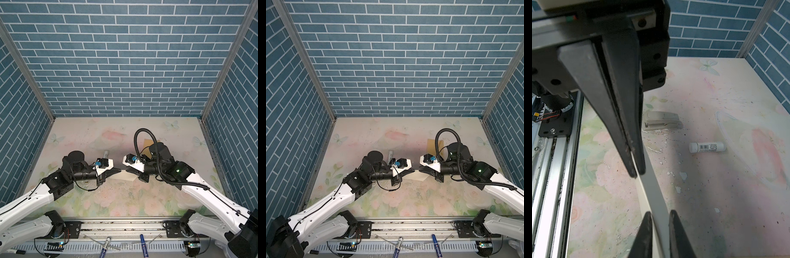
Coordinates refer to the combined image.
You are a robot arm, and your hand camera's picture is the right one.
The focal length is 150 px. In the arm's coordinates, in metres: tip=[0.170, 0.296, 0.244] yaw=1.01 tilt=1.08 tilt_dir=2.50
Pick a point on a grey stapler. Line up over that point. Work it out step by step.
Grey stapler: pixel (661, 120)
Spot straight below the gripper: (657, 218)
Gap right in the image ≈ 0.040 m
Gap up in the image ≈ 0.241 m
Image right, in the arm's axes = (cos(yaw), sin(yaw)) = (cos(1.01), sin(1.01)) = (0.532, 0.847)
Image up, in the arm's axes = (-sin(yaw), cos(yaw)) = (-0.847, 0.532)
Move = gap right × image right + gap up × image up = 0.040 × (0.532, 0.847) + 0.241 × (-0.847, 0.532) = (-0.183, 0.162) m
Target = tip + move = (0.170, 0.296) + (-0.183, 0.162) = (-0.013, 0.458) m
Length of the move = √((-0.183)² + 0.162²) = 0.244 m
Lined up already (within 0.02 m)? 0.244 ≥ 0.02, so no
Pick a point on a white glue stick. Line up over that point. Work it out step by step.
White glue stick: pixel (707, 147)
Spot straight below the gripper: (657, 218)
Gap right in the image ≈ 0.164 m
Gap up in the image ≈ 0.179 m
Image right, in the arm's axes = (cos(yaw), sin(yaw)) = (cos(1.01), sin(1.01)) = (0.532, 0.847)
Image up, in the arm's axes = (-sin(yaw), cos(yaw)) = (-0.847, 0.532)
Move = gap right × image right + gap up × image up = 0.164 × (0.532, 0.847) + 0.179 × (-0.847, 0.532) = (-0.064, 0.234) m
Target = tip + move = (0.170, 0.296) + (-0.064, 0.234) = (0.106, 0.530) m
Length of the move = √((-0.064)² + 0.234²) = 0.243 m
Lined up already (within 0.02 m)? 0.243 ≥ 0.02, so no
